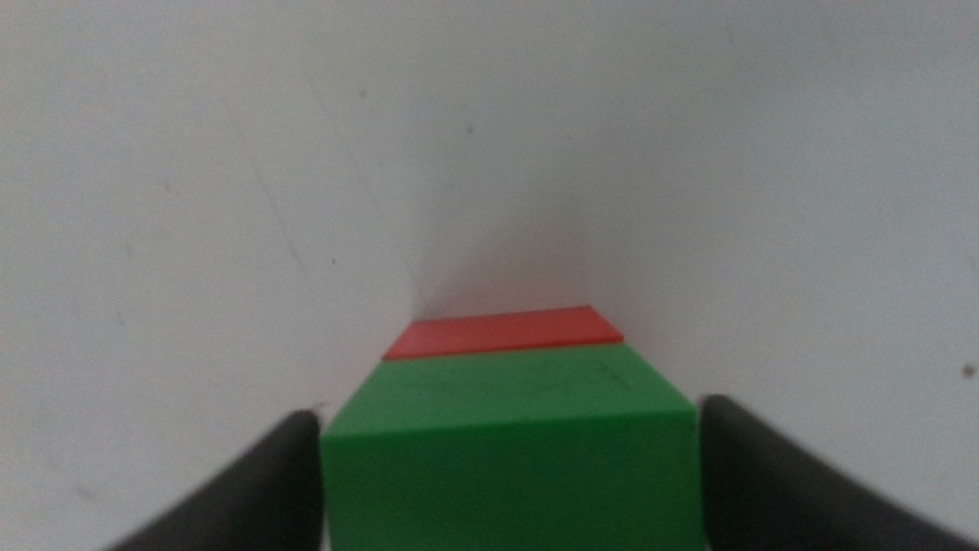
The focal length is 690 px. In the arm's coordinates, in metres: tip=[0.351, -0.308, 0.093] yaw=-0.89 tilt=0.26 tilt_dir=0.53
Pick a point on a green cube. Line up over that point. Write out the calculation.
Green cube: at (513, 450)
Spot straight below the gripper: (511, 456)
Offset right in the picture ≈ 0.000 m
Offset up in the picture ≈ 0.008 m
Picture right, in the arm's axes = (cos(yaw), sin(yaw)) = (cos(-0.89), sin(-0.89)) = (0.629, -0.777)
Picture up, in the arm's axes = (-sin(yaw), cos(yaw)) = (0.777, 0.629)
Move = offset right × picture right + offset up × picture up = 0.000 × (0.629, -0.777) + 0.008 × (0.777, 0.629) = (0.006, 0.005) m
New position = tip + move = (0.351, -0.308) + (0.006, 0.005) = (0.357, -0.303) m
Distance to move = √(0.006² + 0.005²) = 0.008 m
Lined up before moving (within 0.02 m)? 0.008 < 0.02, so yes
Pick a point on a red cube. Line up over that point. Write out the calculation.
Red cube: at (502, 331)
Spot straight below the gripper: (511, 456)
Offset right in the picture ≈ 0.002 m
Offset up in the picture ≈ 0.012 m
Picture right, in the arm's axes = (cos(yaw), sin(yaw)) = (cos(-0.89), sin(-0.89)) = (0.629, -0.777)
Picture up, in the arm's axes = (-sin(yaw), cos(yaw)) = (0.777, 0.629)
Move = offset right × picture right + offset up × picture up = 0.002 × (0.629, -0.777) + 0.012 × (0.777, 0.629) = (0.011, 0.006) m
New position = tip + move = (0.351, -0.308) + (0.011, 0.006) = (0.362, -0.302) m
Distance to move = √(0.011² + 0.006²) = 0.013 m
Lined up before moving (within 0.02 m)? 0.013 < 0.02, so yes
